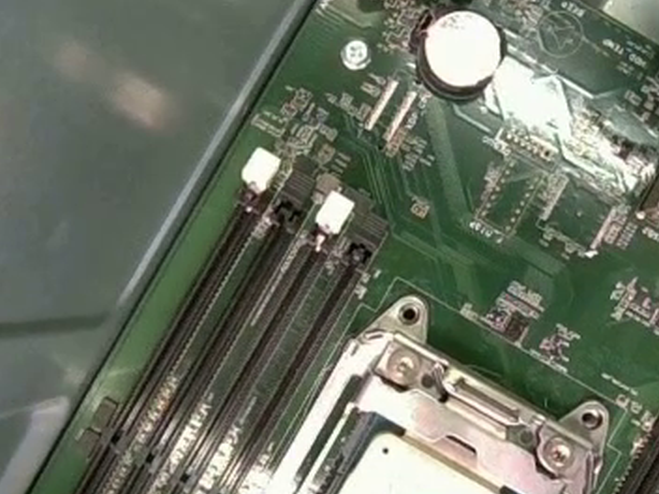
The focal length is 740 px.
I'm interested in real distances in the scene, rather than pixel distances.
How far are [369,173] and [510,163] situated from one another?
0.125 feet

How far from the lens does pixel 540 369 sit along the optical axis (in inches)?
7.69

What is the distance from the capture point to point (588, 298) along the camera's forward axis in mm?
196

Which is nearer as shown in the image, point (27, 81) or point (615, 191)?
point (27, 81)

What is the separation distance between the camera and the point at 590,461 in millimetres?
187

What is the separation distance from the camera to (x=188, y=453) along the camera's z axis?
7.73 inches

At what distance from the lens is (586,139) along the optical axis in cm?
19.9

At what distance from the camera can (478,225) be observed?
19.9cm

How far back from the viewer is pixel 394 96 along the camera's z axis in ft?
0.662

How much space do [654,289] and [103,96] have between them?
147 mm

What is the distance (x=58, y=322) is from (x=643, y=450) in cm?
15.0

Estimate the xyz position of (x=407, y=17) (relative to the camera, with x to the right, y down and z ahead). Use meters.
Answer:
(0.021, -0.062, 0.203)

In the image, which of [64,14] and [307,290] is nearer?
[64,14]

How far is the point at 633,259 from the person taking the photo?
7.72 inches

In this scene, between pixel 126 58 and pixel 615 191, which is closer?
pixel 126 58

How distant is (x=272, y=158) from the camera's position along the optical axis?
0.183 m

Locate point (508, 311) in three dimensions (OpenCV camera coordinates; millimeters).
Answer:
(48, 17, 197)

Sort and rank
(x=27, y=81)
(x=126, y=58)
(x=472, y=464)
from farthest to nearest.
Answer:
(x=472, y=464) → (x=126, y=58) → (x=27, y=81)

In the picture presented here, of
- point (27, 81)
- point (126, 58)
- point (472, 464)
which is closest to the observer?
point (27, 81)

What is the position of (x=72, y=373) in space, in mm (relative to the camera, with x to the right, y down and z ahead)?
(-64, 32, 188)

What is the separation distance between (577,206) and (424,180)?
0.139 feet

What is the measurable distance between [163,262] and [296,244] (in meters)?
0.037

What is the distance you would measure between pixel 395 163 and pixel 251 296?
0.171ft
